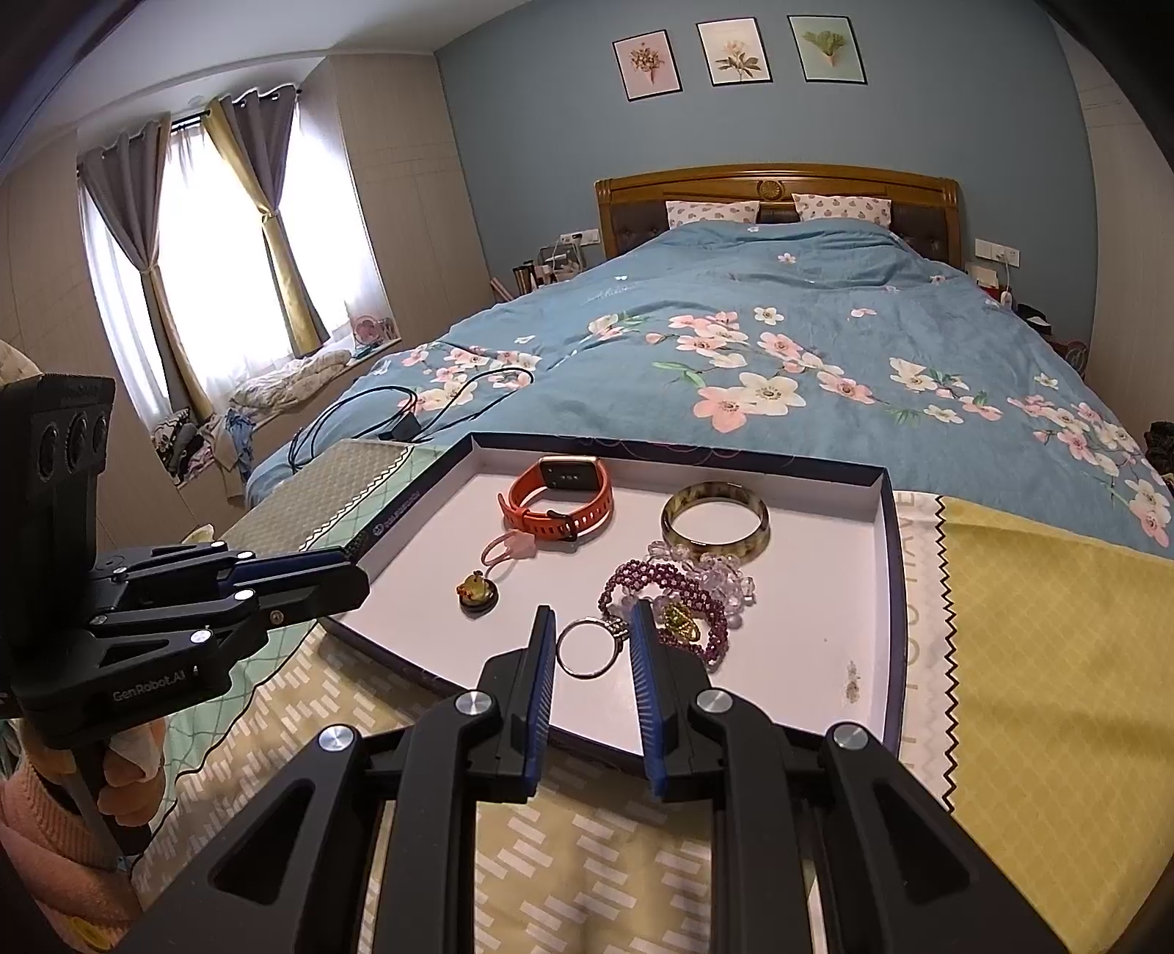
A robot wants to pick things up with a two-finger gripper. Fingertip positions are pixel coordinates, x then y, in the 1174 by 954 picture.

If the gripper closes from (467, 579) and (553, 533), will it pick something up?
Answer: No

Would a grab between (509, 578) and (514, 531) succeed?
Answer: No

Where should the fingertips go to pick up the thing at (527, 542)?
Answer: [[482, 534], [531, 578]]

